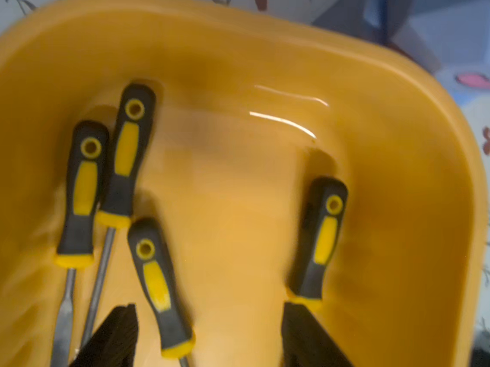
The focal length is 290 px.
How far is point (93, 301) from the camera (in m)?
0.141
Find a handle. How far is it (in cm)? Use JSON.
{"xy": [149, 250], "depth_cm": 13.3}
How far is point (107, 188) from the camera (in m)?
0.130
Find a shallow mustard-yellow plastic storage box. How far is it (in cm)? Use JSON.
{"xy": [287, 102], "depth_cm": 14.0}
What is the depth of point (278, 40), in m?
0.086
